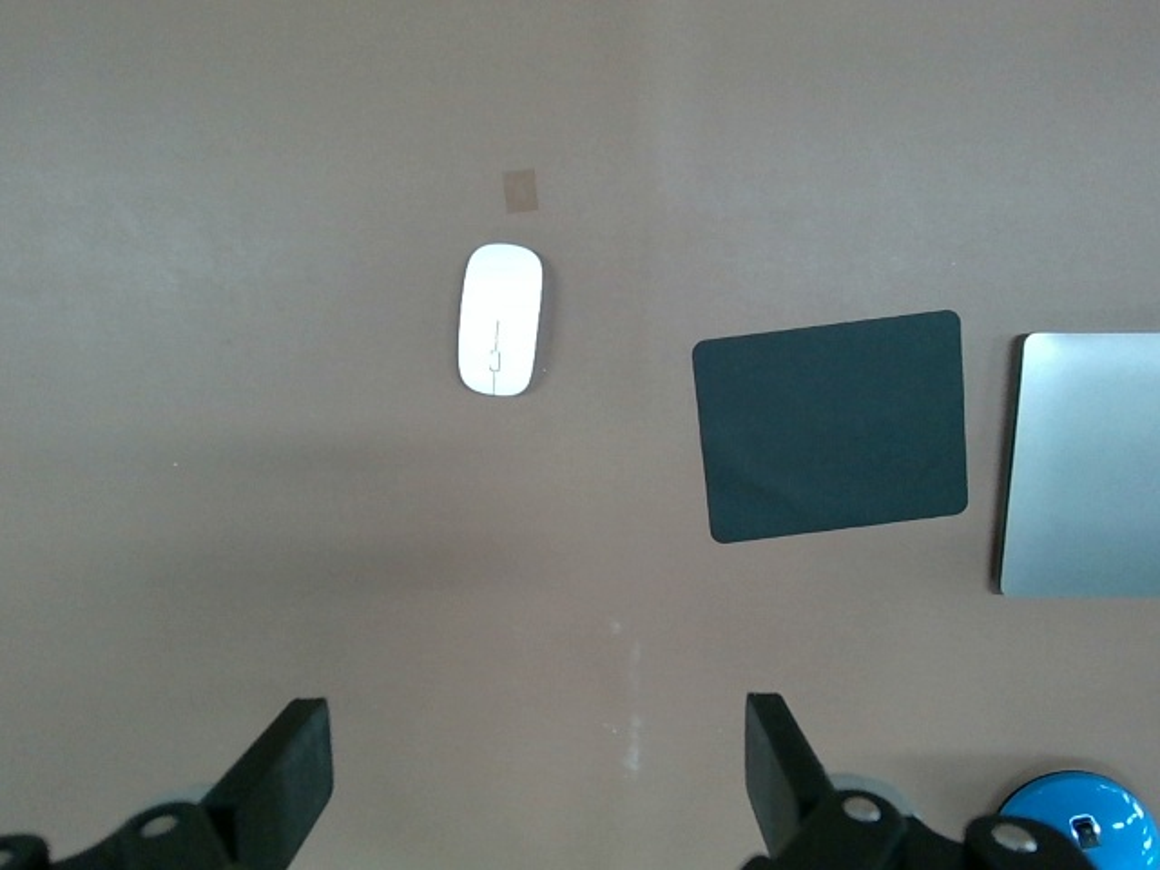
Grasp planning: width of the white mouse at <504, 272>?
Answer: 0.056 m.
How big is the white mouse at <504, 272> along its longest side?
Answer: 0.112 m.
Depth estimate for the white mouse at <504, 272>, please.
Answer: 0.519 m.
